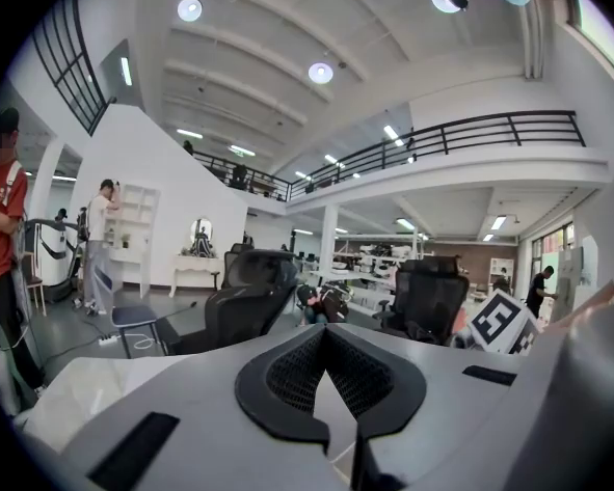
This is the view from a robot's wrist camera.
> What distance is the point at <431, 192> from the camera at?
2.152 m
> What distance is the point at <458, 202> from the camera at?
2.557 m
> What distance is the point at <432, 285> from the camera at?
1.058 m
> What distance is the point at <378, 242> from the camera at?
3.153 m
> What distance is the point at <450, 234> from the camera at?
4.528 m
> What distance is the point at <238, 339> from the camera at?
0.651 m
